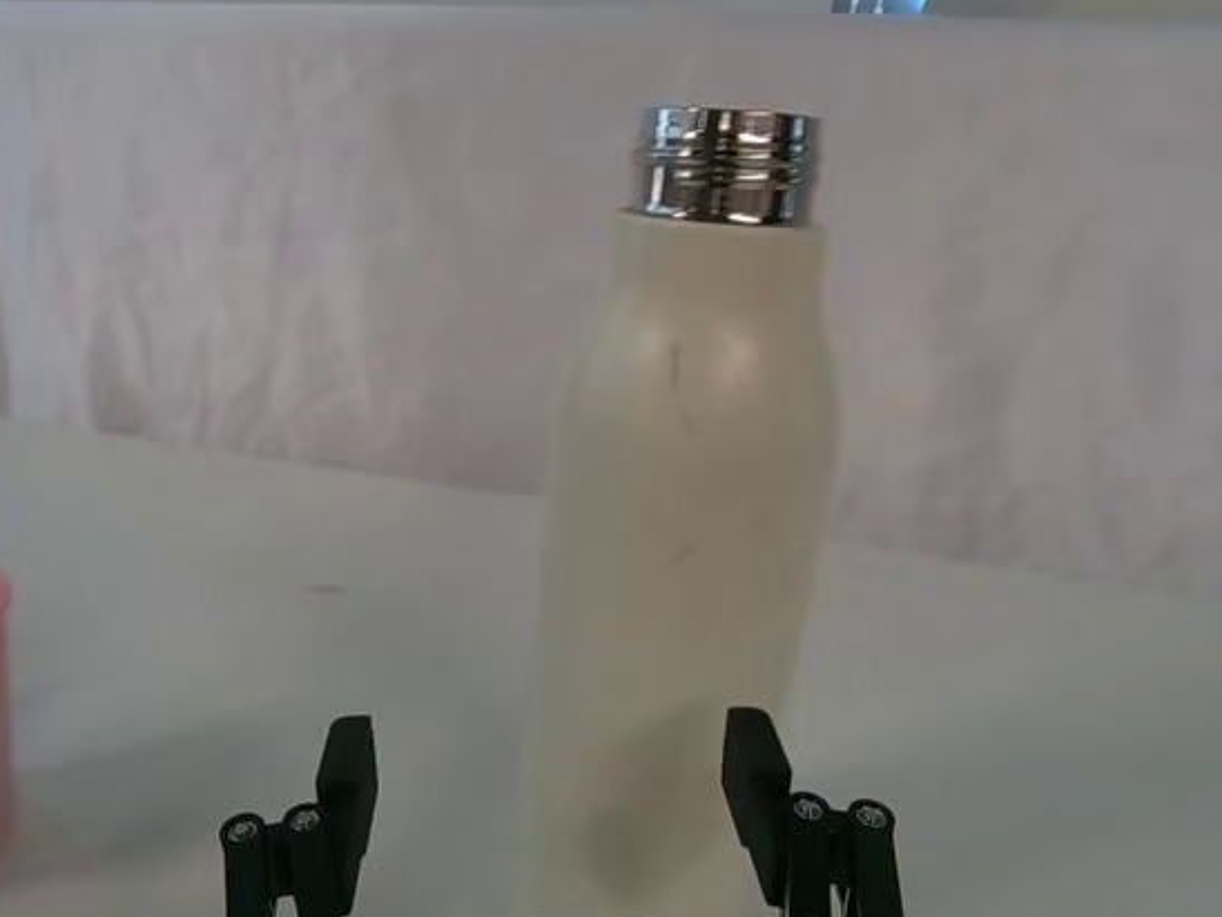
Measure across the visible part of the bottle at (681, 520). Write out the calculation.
Physical span ≈ 6.0 cm
Edges: (552, 504), (817, 537)
Apparent span = √((817 − 552)² + (537 − 504)²) = 267 px
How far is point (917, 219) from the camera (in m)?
0.535
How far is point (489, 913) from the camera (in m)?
0.262
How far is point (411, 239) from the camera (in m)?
0.620
